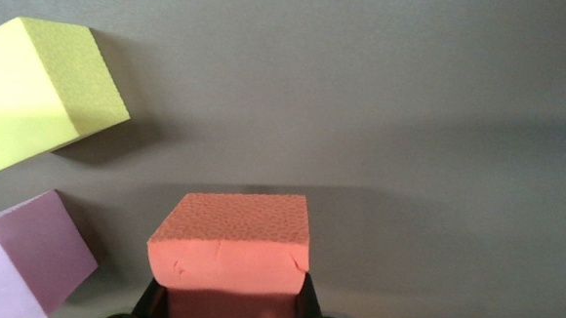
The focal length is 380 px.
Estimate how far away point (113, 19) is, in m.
0.23
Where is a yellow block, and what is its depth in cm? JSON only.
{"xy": [29, 88], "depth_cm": 17.7}
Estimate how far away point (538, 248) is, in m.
0.23
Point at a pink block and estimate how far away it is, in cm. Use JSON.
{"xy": [14, 265], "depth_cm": 20.5}
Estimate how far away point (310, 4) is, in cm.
21.3
